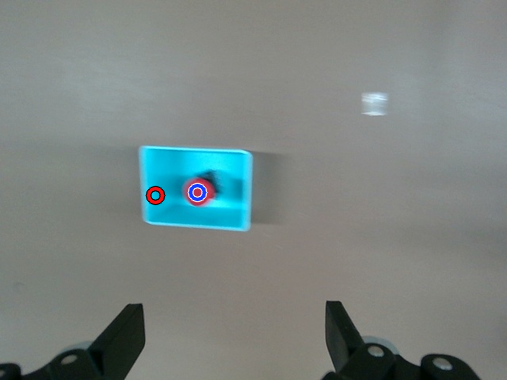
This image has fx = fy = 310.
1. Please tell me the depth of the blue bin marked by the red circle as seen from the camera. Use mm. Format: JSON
{"estimate_mm": 441}
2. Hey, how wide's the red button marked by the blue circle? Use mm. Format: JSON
{"estimate_mm": 37}
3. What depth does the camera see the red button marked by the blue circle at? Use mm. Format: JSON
{"estimate_mm": 400}
